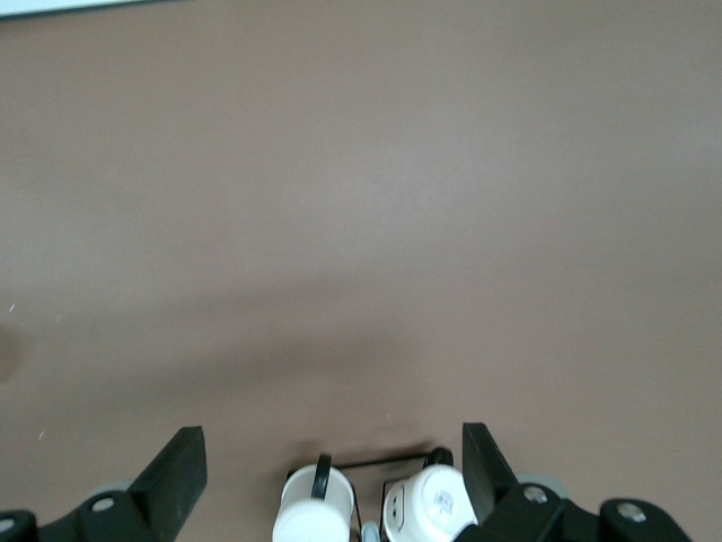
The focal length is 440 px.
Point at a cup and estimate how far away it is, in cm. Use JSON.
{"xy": [317, 497], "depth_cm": 50.3}
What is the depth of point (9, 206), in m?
0.582
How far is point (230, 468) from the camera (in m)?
0.632
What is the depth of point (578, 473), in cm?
64.8
